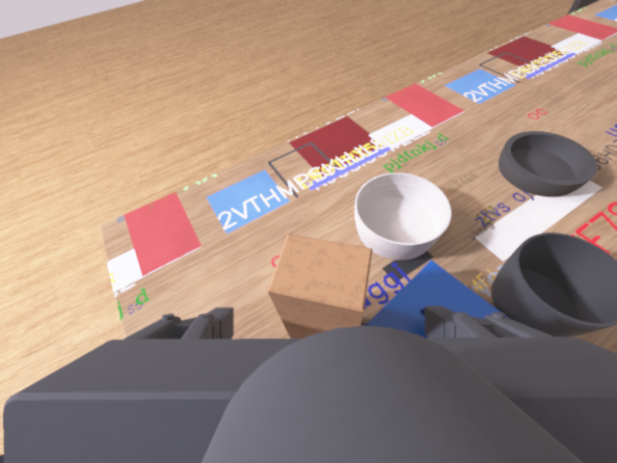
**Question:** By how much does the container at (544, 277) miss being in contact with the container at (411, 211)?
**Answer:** about 1.5 in

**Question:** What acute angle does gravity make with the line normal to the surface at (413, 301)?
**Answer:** about 0 deg

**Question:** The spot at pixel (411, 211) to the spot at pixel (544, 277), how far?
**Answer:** about 3.7 in

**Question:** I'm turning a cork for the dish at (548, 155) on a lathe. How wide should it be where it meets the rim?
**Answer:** about 2.2 in

